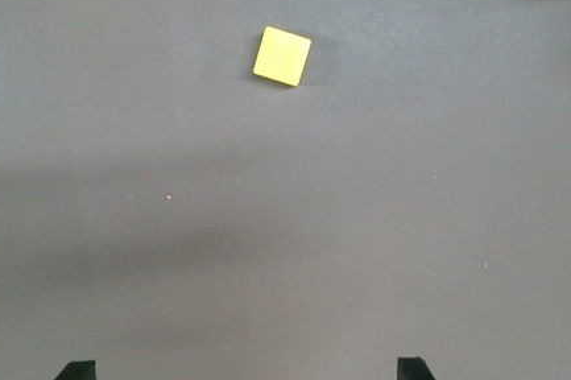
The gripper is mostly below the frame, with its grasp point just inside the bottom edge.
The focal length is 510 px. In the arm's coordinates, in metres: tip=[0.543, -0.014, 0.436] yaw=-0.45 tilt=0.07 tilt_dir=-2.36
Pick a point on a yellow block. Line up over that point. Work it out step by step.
Yellow block: at (282, 54)
Spot straight below the gripper: (276, 167)
Gap right in the image ≈ 0.009 m
Gap up in the image ≈ 0.124 m
Image right, in the arm's axes = (cos(yaw), sin(yaw)) = (cos(-0.45), sin(-0.45)) = (0.900, -0.435)
Image up, in the arm's axes = (-sin(yaw), cos(yaw)) = (0.435, 0.900)
Move = gap right · image right + gap up · image up = 0.009 · (0.900, -0.435) + 0.124 · (0.435, 0.900) = (0.062, 0.108) m
Target = tip + move = (0.543, -0.014) + (0.062, 0.108) = (0.605, 0.094) m
Length of the move = √(0.062² + 0.108²) = 0.125 m
Lined up before the move (within 0.02 m)? 0.125 ≥ 0.02, so no
